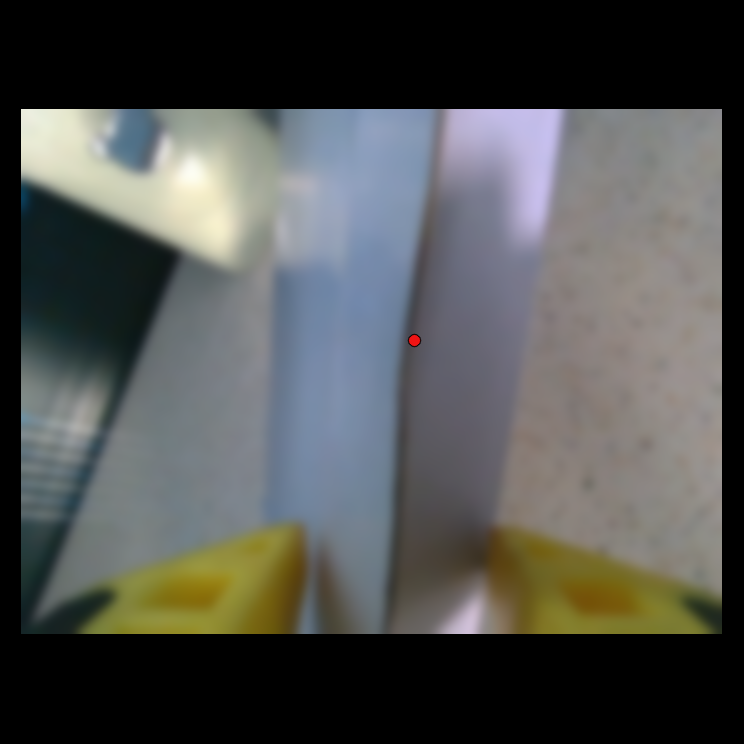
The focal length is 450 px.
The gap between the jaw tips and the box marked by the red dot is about 50 mm.
